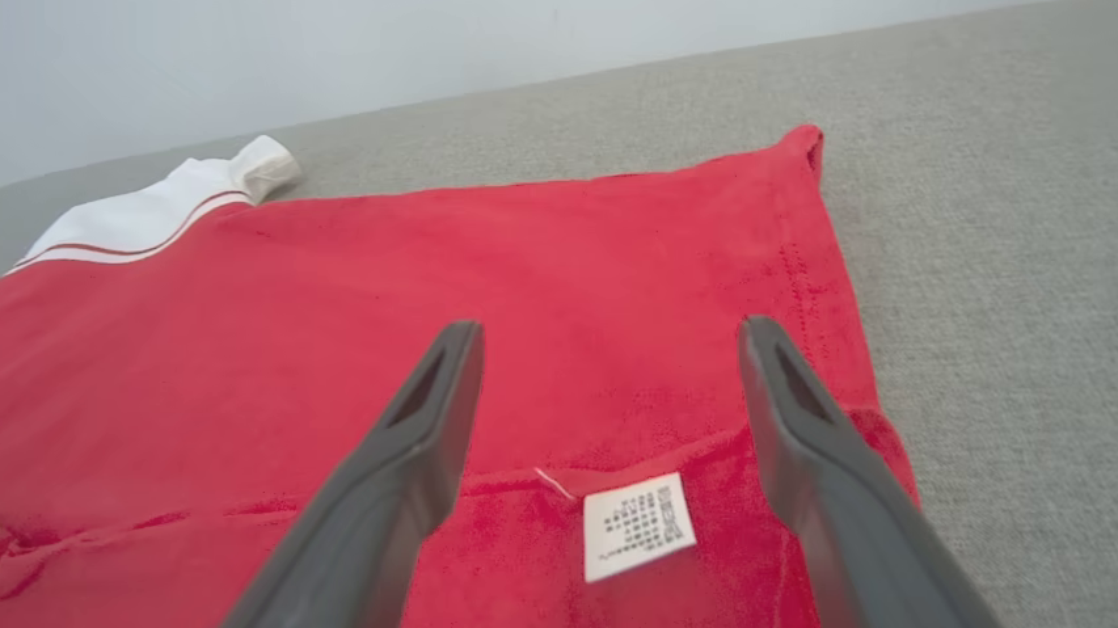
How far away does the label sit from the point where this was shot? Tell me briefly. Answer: Estimated at 168 millimeters.
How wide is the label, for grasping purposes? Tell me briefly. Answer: Maybe 29 millimeters.
